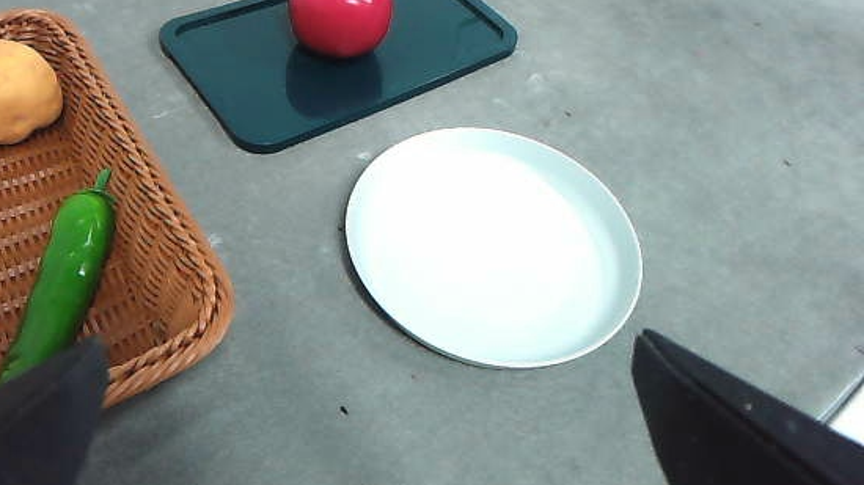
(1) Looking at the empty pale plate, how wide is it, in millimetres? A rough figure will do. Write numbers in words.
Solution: one hundred eighty-eight millimetres
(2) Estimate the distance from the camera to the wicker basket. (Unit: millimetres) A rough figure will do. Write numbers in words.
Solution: three hundred eighty-eight millimetres
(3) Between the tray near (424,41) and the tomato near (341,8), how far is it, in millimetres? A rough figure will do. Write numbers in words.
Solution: one hundred two millimetres
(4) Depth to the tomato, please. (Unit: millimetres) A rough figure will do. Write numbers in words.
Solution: five hundred twenty-four millimetres
